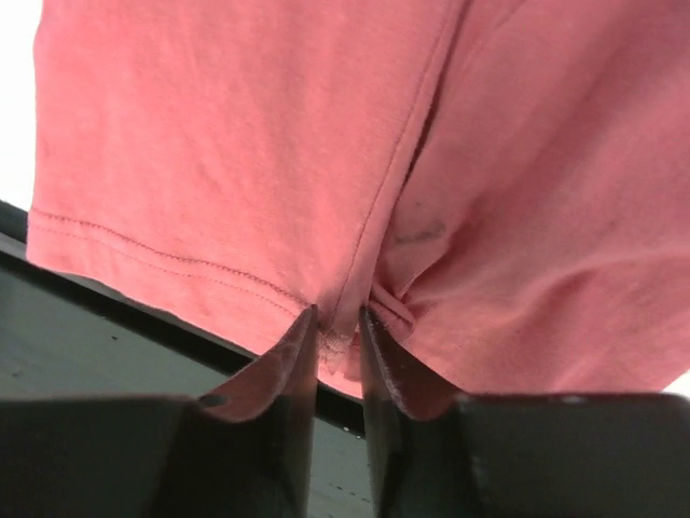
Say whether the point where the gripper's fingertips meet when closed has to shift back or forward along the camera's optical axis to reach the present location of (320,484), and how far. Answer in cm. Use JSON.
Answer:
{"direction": "forward", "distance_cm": 5.9}

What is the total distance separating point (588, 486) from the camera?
3.0cm

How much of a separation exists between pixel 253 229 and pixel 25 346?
0.151m

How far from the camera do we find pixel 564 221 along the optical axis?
113 mm

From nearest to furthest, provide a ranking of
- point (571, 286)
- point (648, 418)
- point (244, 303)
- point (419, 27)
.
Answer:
1. point (648, 418)
2. point (419, 27)
3. point (571, 286)
4. point (244, 303)

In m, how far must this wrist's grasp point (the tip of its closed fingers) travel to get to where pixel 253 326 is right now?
0.035

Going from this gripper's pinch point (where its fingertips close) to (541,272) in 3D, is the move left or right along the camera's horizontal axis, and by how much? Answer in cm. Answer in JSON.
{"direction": "right", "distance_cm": 6.0}

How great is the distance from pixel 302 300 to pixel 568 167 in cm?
9.3

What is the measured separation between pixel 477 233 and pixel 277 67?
0.250 ft

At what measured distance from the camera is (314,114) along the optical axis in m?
0.124

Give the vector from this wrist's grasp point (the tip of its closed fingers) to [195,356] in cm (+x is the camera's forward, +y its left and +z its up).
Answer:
(4.2, 6.5, -2.3)

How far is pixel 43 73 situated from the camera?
0.456 ft

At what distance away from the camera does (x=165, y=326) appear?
19.1cm

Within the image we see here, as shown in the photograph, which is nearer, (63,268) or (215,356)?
(63,268)

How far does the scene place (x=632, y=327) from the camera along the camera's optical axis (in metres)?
0.132

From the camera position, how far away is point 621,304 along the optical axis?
13.1cm

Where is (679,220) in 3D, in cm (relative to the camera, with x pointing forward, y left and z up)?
(11.0, -8.9, 1.0)

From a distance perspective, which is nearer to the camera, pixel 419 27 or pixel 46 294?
pixel 419 27

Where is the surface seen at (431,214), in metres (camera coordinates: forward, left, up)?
(0.126, -0.026, 0.014)

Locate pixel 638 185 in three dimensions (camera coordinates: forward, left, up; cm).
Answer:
(10.8, -7.7, 1.9)

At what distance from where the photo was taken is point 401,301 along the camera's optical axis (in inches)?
5.50

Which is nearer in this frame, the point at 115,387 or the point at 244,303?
the point at 244,303

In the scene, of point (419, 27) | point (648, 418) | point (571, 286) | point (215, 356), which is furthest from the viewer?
point (215, 356)

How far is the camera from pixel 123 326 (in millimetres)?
191

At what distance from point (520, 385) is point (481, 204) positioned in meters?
0.065

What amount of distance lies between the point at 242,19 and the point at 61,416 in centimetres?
11.8
